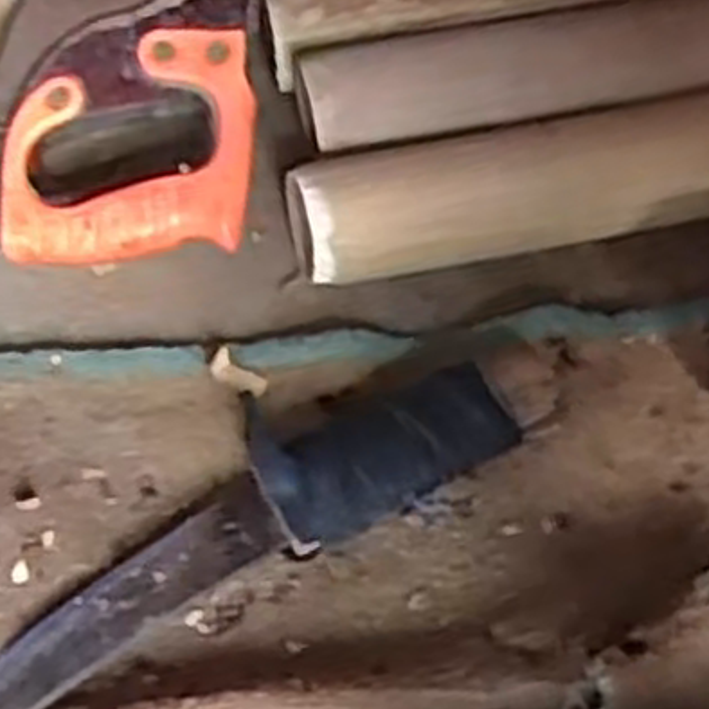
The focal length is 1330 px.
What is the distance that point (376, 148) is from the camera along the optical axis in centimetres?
60.2

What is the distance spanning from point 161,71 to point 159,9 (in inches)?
1.30

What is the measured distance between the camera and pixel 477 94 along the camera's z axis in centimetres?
61.1

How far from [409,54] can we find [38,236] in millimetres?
193

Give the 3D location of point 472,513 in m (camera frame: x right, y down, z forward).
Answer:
(0.047, 0.064, 0.542)

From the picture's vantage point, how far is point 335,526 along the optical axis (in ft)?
1.699

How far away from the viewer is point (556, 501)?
548 millimetres

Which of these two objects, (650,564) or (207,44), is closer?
(650,564)

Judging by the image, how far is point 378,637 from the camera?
508mm

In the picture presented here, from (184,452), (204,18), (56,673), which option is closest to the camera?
(56,673)

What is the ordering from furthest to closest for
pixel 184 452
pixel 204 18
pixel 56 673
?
pixel 204 18, pixel 184 452, pixel 56 673

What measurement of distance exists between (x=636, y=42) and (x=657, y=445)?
19.7 centimetres

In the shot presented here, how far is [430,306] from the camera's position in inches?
23.96

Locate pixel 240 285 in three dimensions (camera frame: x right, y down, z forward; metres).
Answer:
(-0.053, -0.032, 0.607)

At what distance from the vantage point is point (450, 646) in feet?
1.653

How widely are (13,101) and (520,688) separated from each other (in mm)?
356

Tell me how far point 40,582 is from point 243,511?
85mm

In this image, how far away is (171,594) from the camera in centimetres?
50.2

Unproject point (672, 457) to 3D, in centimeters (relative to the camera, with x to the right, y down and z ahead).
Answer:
(13.0, 4.2, 55.8)

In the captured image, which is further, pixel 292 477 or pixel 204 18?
pixel 204 18

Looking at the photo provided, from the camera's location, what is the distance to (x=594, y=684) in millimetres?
475

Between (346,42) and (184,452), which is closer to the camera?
(184,452)
